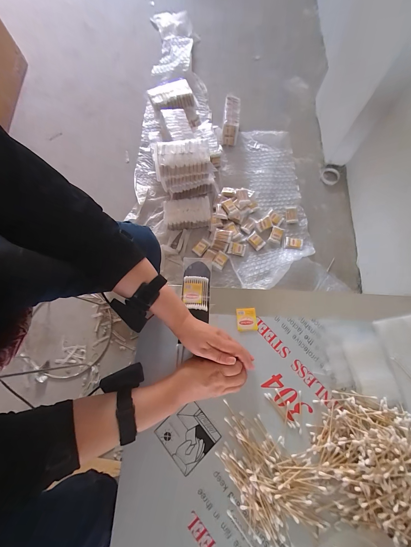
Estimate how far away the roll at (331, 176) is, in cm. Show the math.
Endpoints: (320, 176), (340, 176)
Actual size ~ 9.8 cm
Apparent size = 340 - 320 = 20 px
Focal length ~ 220 px
Distance = focal length * actual size / apparent size = 220 * 9.8 / 20 = 107.8 cm
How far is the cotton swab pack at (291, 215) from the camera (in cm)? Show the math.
Endpoints: (291, 206), (291, 224)
Actual size ~ 8.0 cm
Apparent size = 224 - 206 = 18 px
Distance = focal length * actual size / apparent size = 220 * 8.0 / 18 = 97.8 cm
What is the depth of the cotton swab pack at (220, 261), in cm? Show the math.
Endpoints: (224, 253), (215, 267)
Actual size ~ 7.4 cm
Apparent size = sqrt((224 - 215)**2 + (267 - 253)**2) = 17 px
Distance = focal length * actual size / apparent size = 220 * 7.4 / 17 = 95.8 cm
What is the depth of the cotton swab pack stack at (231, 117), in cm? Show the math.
Endpoints: (233, 95), (229, 146)
Actual size ~ 26.8 cm
Apparent size = sqrt((233 - 229)**2 + (146 - 95)**2) = 51 px
Distance = focal length * actual size / apparent size = 220 * 26.8 / 51 = 115.6 cm
